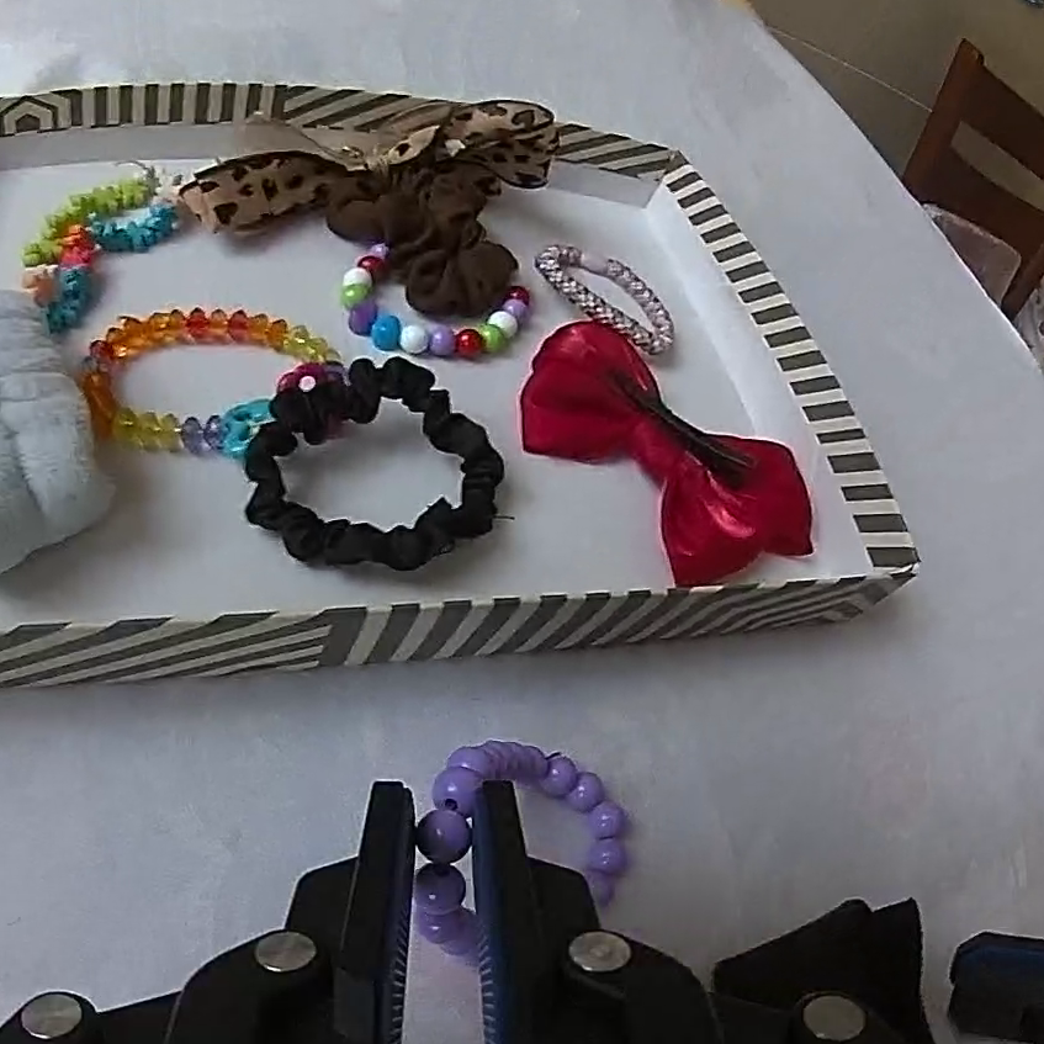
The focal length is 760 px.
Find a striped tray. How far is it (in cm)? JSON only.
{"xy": [387, 631], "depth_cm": 16.2}
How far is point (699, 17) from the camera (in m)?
0.392
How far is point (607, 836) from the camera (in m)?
0.181
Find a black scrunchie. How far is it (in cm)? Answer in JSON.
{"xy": [306, 414], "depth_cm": 19.1}
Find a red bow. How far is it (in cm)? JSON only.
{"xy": [730, 498], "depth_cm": 22.3}
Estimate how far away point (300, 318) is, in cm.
23.1
